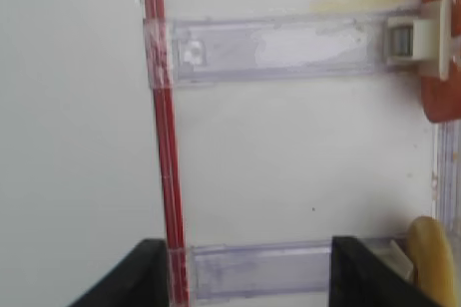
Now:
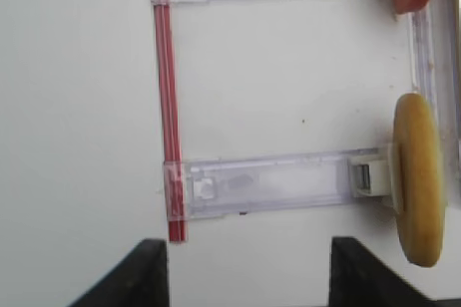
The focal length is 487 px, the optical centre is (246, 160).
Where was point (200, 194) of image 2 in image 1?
[204, 282]
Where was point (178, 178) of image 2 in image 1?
[181, 265]
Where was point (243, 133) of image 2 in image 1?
[251, 221]
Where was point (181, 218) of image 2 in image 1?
[185, 303]
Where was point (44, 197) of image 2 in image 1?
[47, 281]
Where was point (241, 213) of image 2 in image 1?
[247, 297]
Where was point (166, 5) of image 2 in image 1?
[167, 89]
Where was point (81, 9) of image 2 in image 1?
[72, 90]
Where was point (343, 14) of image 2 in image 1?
[364, 99]
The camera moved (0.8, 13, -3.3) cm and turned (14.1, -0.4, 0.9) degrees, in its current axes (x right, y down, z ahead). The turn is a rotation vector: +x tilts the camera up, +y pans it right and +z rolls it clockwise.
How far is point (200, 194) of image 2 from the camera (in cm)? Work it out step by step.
Same point in image 1: (204, 282)
Lens distortion: small
Without the rotation = (204, 282) rotated by (-14.1, 0.4, -0.9) degrees = (207, 421)
Disparity in y = 421 - 194 = 227 px
Pixels from centre = 421 - 160 = 261 px
Depth = (focal length * move down - pixels from centre * move ahead) / disparity = (487 * 13 - 261 * (-3.3)) / 227 = (6331 - (-861.3)) / 227 = 7192.3 / 227 = 31.7 cm
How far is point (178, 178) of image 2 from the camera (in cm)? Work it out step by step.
Same point in image 1: (181, 265)
Lens distortion: small
Without the rotation = (181, 265) rotated by (-14.1, 0.4, -0.9) degrees = (182, 401)
Disparity in y = 401 - 178 = 223 px
Pixels from centre = 401 - 160 = 241 px
Depth = (focal length * move down - pixels from centre * move ahead) / disparity = (487 * 13 - 241 * (-3.3)) / 223 = (6331 - (-795.3)) / 223 = 7126.3 / 223 = 32.0 cm
